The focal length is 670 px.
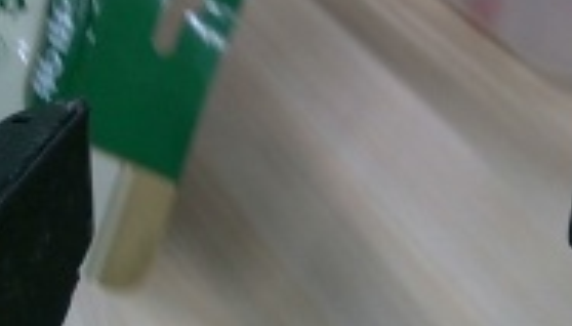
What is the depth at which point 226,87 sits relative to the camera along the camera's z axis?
0.222 meters

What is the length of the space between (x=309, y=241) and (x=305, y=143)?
0.032m

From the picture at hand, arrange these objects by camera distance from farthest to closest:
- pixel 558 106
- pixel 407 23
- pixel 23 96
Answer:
pixel 407 23 > pixel 558 106 > pixel 23 96

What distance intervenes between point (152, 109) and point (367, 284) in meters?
0.074

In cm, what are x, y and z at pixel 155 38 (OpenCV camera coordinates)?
(-3.0, -2.9, 15.0)

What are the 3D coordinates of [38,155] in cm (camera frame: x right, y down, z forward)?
(-3.0, -0.1, 7.9)

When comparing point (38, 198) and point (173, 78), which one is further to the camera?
point (173, 78)

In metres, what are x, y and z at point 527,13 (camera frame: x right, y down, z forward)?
(0.065, -0.040, 0.177)

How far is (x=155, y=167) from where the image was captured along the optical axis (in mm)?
154

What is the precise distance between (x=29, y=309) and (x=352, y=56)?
0.515 ft

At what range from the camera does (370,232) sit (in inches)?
7.38

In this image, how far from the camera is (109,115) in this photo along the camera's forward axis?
155mm

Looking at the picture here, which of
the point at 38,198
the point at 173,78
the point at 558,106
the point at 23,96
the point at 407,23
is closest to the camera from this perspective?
the point at 38,198

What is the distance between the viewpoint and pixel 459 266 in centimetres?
17.9

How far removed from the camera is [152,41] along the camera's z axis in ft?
0.493

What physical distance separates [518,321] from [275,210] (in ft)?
0.228

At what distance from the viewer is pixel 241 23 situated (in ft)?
0.769

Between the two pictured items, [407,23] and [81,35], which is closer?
[81,35]

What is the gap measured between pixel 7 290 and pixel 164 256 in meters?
0.124

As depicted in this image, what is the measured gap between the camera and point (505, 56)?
0.677ft

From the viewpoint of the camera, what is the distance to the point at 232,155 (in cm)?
20.8

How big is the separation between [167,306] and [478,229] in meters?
0.086

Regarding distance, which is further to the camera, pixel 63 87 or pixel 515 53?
pixel 515 53
